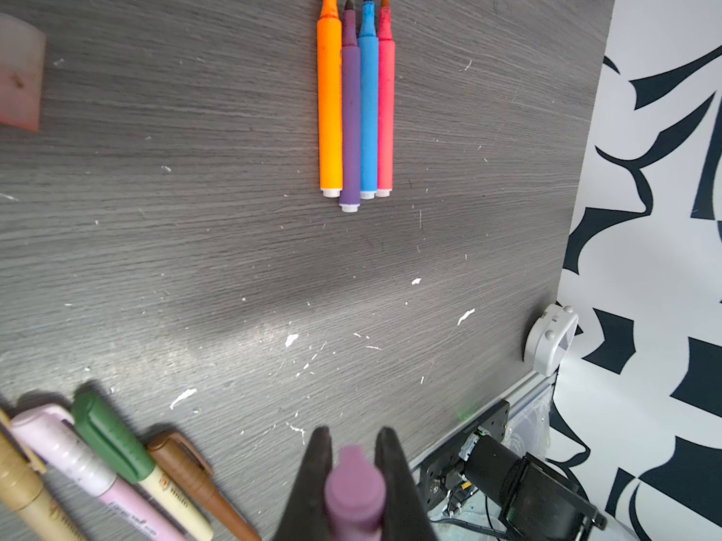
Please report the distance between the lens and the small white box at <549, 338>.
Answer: The small white box at <549, 338> sits about 48.7 cm away.
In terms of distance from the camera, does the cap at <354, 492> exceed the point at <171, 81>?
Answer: No
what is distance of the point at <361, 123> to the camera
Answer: Around 22.1 cm.
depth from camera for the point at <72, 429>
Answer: The camera is 15.9 cm from the point at <72, 429>.
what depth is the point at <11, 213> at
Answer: The camera is 13.2 cm from the point at <11, 213>.
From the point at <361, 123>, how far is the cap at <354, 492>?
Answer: About 20.7 cm apart.
